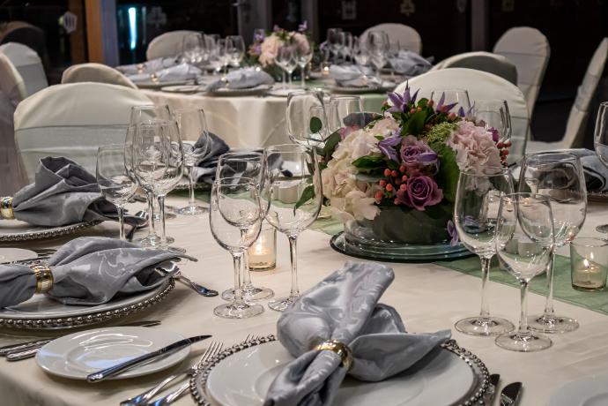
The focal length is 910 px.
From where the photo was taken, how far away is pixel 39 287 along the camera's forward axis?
4.56 feet

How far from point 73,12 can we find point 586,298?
6898mm

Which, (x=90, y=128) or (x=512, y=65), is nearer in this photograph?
(x=90, y=128)

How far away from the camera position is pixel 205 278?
1595 millimetres

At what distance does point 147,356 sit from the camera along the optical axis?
1.17 m

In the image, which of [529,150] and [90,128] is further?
[529,150]

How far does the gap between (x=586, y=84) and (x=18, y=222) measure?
301 cm

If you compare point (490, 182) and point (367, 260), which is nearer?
point (490, 182)

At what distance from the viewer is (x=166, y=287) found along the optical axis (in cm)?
145

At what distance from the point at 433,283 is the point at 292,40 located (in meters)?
3.47

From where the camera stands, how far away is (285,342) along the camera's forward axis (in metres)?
1.11

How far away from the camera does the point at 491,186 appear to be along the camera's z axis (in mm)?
1249

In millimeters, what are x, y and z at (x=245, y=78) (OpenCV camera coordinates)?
(-290, -617, 4500)

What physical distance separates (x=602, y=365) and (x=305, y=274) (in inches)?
22.9

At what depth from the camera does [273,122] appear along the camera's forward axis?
419cm

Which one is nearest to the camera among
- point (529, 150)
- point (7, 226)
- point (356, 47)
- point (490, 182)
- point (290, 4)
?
point (490, 182)

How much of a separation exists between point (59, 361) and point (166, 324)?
22 cm

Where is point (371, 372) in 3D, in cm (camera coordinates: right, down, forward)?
(8, 20, 105)

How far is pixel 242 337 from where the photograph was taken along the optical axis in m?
1.29

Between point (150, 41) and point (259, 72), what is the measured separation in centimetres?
371

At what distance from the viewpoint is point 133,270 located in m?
1.43

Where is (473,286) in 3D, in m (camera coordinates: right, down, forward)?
(0.28, 0.14, 1.50)

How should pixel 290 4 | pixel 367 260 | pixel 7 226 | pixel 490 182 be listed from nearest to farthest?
pixel 490 182, pixel 367 260, pixel 7 226, pixel 290 4
